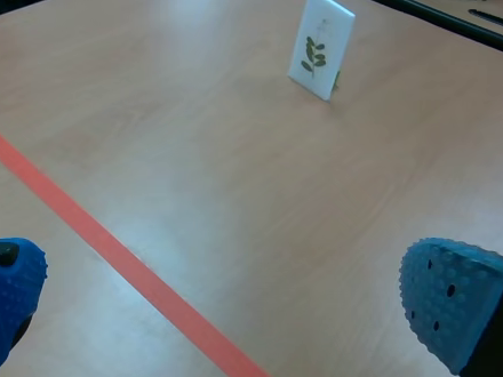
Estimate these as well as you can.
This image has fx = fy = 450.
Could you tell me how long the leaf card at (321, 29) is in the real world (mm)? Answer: 91
